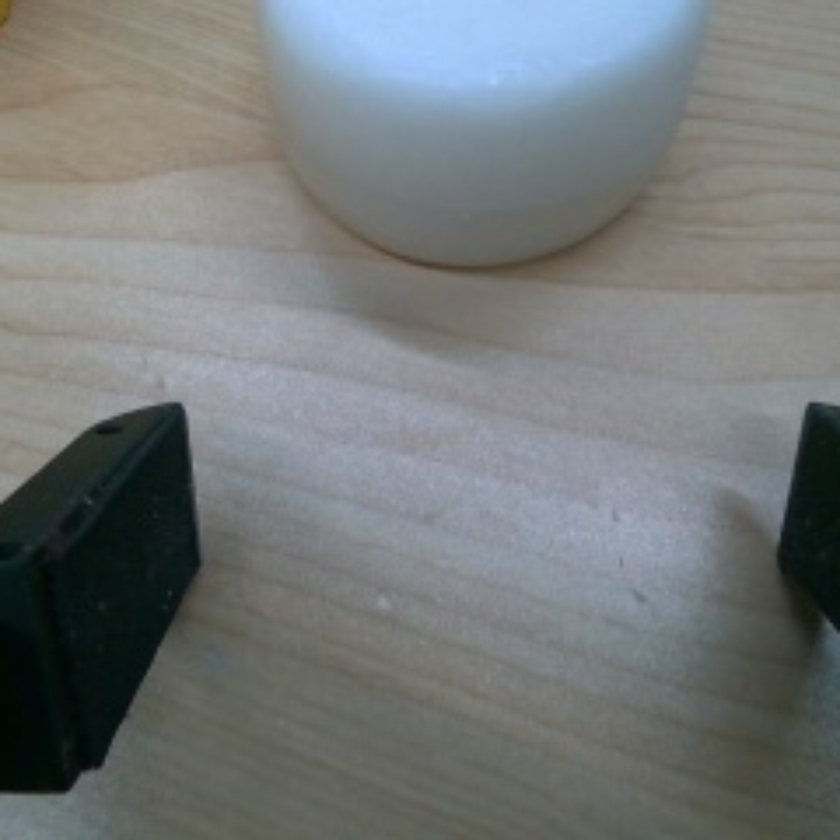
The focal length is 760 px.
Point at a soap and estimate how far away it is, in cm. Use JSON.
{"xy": [474, 113], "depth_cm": 9.6}
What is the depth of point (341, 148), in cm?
10.5
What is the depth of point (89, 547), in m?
0.066
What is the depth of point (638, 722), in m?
0.095
